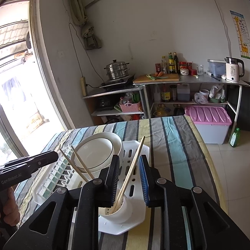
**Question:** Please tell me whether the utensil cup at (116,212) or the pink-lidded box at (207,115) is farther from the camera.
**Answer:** The pink-lidded box.

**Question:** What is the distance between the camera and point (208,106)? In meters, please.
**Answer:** 1.180 meters.

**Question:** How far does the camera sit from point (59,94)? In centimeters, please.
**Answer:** 107.1 centimeters.

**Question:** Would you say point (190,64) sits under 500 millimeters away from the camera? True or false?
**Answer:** False.

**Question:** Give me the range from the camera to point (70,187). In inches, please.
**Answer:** 11.3 inches.

